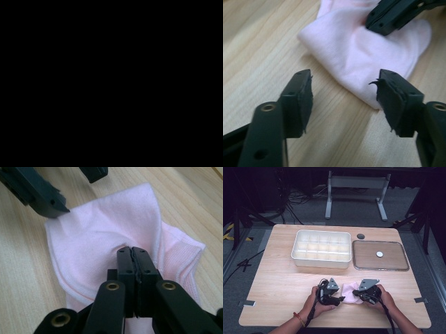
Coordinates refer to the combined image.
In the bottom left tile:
Distance from the sock near (108, 230) to the spot at pixel (171, 265)?

49 millimetres.

What is the true 3D distance from the spot at pixel (204, 233) to the spot at pixel (200, 298)?

57 millimetres.

So which is further, the spot at pixel (8, 203) or the sock near (108, 230)?

The spot at pixel (8, 203).

How far from the camera would you say the spot at pixel (171, 265) is?

106 millimetres.

